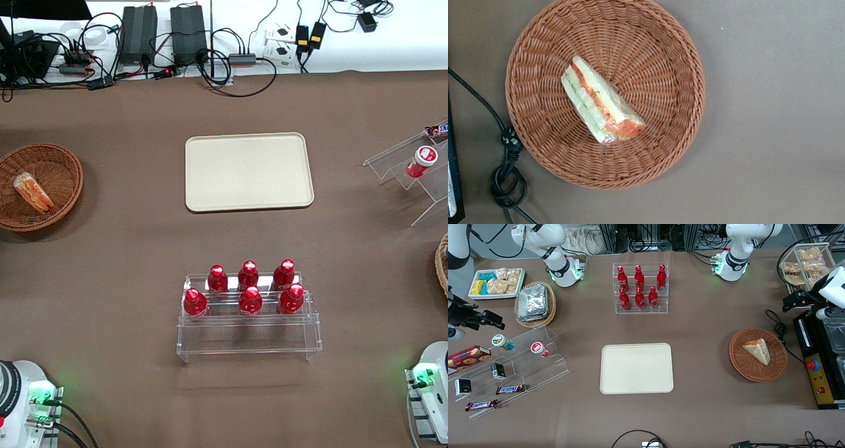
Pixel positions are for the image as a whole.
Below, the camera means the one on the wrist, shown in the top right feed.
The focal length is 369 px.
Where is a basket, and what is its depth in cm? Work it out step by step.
Position in the image: (661, 31)
Edges: (505, 89), (704, 89)
Size in pixels = 704 − 505 = 199 px
Real size ≈ 29.1 cm
Distance = focal length × real size / size in pixels = 369 × 29.1 / 199 = 54.0 cm
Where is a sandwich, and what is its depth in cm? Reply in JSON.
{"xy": [599, 101], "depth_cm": 49.5}
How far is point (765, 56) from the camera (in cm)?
57.8
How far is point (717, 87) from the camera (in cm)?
59.0
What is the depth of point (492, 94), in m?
0.595
